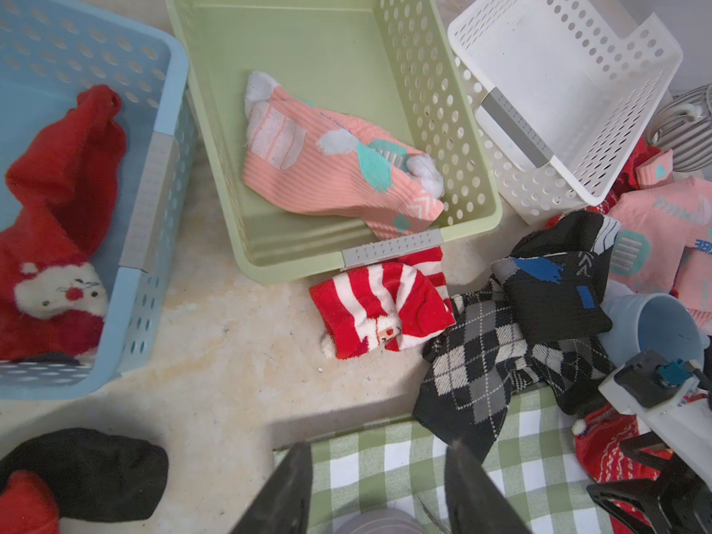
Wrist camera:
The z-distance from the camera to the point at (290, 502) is 69 mm.
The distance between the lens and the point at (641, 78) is 392 mm.
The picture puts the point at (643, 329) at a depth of 303 mm.
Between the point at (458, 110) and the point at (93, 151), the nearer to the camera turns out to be the point at (93, 151).
